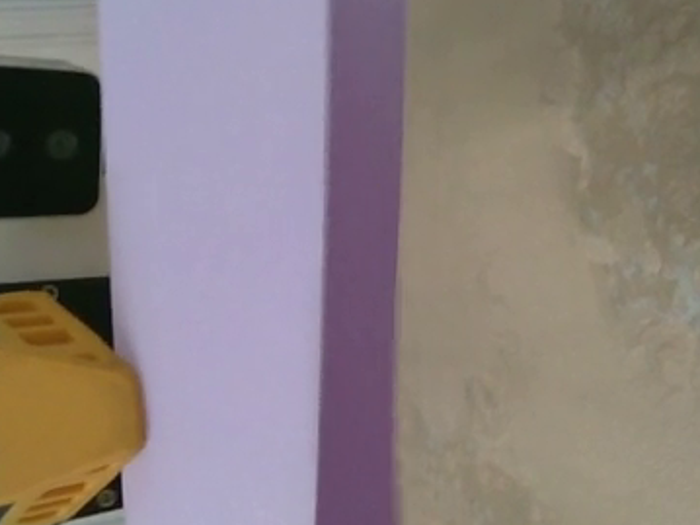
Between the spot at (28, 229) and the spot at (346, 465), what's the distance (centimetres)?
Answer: 16.0 cm
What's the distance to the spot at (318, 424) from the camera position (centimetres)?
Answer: 8.4 cm
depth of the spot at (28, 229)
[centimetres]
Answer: 21.4 cm
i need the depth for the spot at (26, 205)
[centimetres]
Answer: 21.2 cm
